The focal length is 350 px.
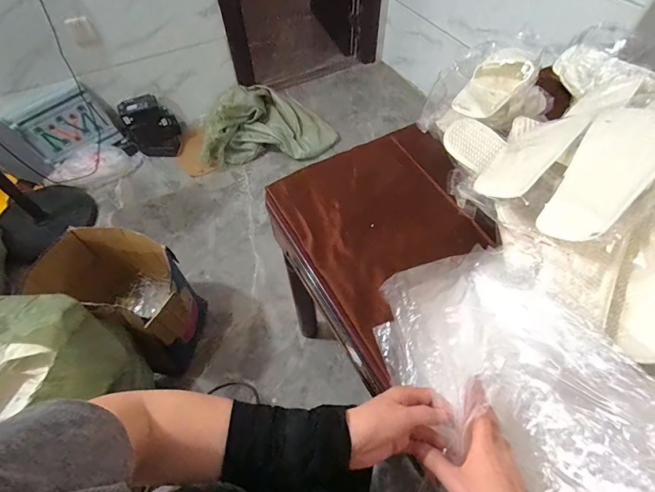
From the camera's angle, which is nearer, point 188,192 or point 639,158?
point 639,158

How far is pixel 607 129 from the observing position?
0.549m

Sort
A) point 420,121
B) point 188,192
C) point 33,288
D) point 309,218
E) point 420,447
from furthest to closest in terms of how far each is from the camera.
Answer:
point 188,192 > point 33,288 > point 420,121 > point 309,218 > point 420,447

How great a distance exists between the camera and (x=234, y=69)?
6.518 ft

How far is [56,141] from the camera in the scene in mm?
1679

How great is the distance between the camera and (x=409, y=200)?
68.4cm

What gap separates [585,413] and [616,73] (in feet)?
2.343

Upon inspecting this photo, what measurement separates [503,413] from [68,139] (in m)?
2.054

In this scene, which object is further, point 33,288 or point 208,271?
point 208,271

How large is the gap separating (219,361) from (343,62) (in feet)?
6.705

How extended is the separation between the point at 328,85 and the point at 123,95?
1153 mm

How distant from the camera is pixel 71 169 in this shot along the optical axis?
5.555 ft

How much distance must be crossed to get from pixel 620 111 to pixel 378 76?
77.38 inches

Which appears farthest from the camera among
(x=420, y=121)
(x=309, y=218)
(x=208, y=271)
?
(x=208, y=271)

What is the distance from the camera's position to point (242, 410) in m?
0.342

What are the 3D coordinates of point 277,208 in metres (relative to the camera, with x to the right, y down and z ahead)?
(-0.097, -0.072, 0.687)

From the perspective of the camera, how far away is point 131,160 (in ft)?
5.853

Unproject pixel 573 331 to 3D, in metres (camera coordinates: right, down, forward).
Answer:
(0.312, 0.108, 0.448)

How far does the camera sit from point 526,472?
1.393ft

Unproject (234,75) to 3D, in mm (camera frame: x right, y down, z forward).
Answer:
(-528, -973, 2006)

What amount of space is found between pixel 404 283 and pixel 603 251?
284 mm

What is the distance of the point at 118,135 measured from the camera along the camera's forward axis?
1756 mm

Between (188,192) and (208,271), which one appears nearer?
(208,271)
